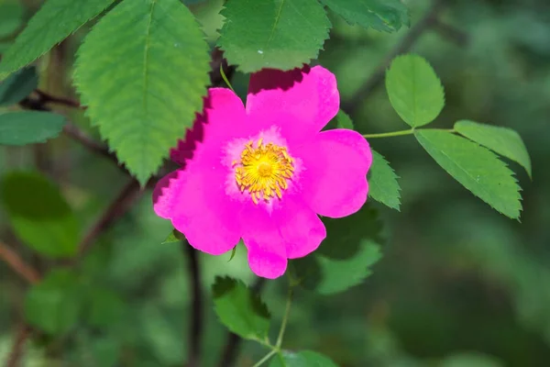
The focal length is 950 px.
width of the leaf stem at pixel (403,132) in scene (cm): 0.1
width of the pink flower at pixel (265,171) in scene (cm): 4.6
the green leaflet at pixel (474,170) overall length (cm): 3.1
